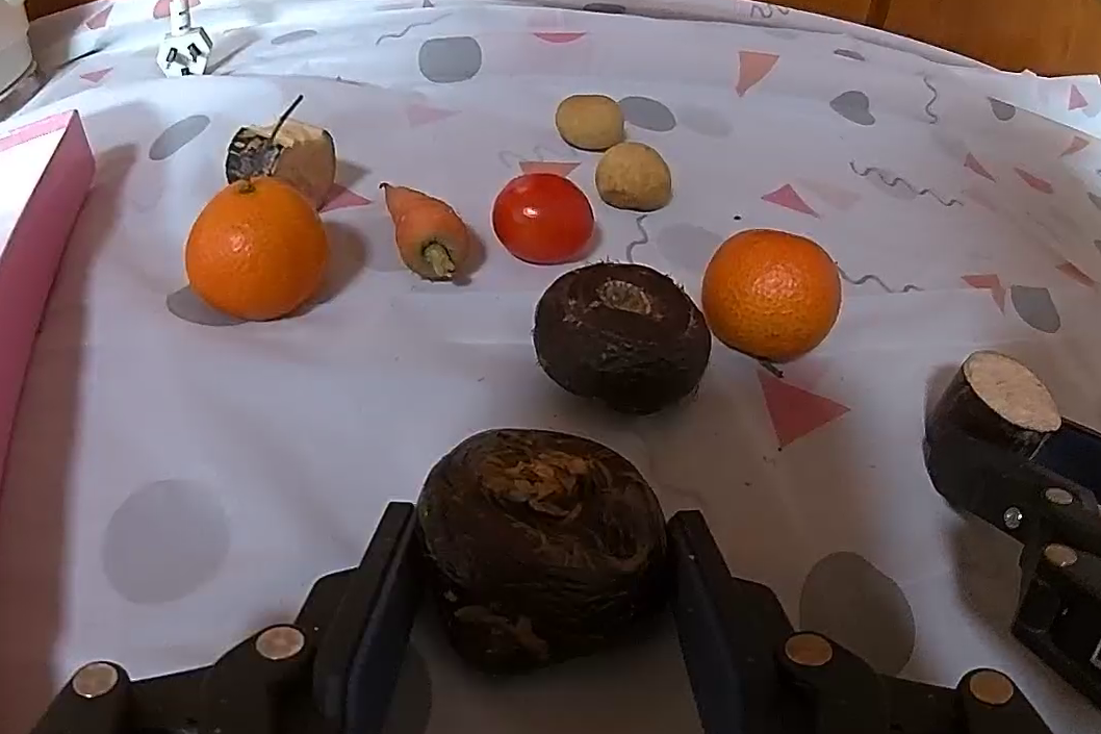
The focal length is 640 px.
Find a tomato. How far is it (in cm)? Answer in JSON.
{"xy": [544, 218], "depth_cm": 19.0}
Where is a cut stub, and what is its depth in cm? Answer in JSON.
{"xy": [995, 401], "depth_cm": 14.0}
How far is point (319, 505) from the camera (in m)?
0.13
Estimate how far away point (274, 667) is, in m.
0.07
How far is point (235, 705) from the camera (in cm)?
6.3
